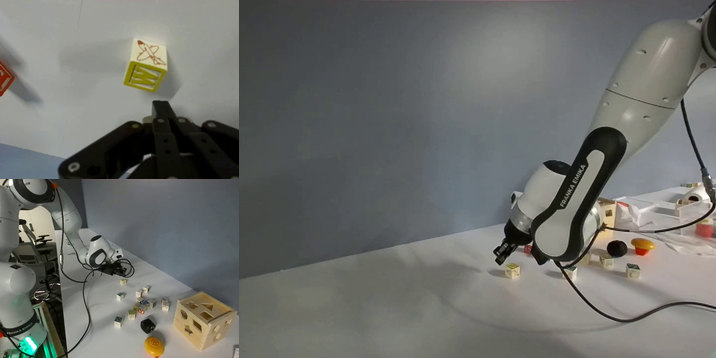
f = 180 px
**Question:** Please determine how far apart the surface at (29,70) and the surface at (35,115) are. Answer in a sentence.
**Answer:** The straight-line distance between the surface at (29,70) and the surface at (35,115) is 11.2cm.

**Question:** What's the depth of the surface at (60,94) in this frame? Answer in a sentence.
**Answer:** In camera coordinates, the surface at (60,94) has a depth of 24.9cm.

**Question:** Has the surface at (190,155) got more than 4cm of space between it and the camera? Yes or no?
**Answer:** Yes

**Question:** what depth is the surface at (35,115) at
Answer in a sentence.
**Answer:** Seen from the camera, the surface at (35,115) lies at a depth of 30.6cm.

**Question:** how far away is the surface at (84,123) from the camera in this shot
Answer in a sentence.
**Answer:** The surface at (84,123) lies at roughly 30.1cm from the camera.

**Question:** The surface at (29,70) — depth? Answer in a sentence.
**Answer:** The range from the camera to the surface at (29,70) is 22.0cm.

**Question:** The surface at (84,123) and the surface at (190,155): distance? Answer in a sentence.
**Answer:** The estimated distance from the surface at (190,155) to the surface at (84,123) is 22.9cm.

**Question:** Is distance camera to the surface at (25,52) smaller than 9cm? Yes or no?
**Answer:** No

